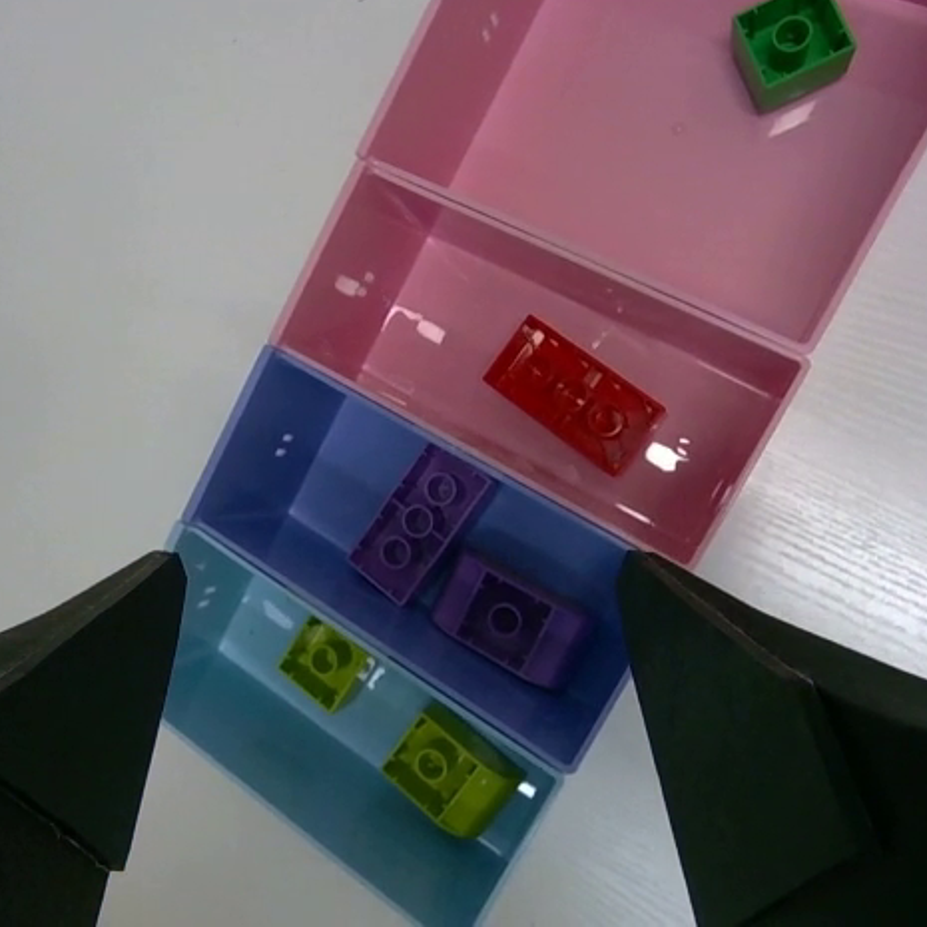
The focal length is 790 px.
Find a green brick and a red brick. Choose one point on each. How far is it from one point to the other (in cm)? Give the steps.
Green brick: at (794, 40), depth: about 28.7 cm
Red brick: at (573, 389), depth: about 30.2 cm
Gap in the image plane: about 15.1 cm
Depth gap = 30.2 - 28.7 = 1.5 cm
Total distance = sqrt(gap in the image plane^2 + depth gap^2) = sqrt(15.1^2 + 1.5^2) = 15.2 cm
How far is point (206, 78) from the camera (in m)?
0.389
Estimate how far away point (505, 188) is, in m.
0.333
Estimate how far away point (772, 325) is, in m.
0.296
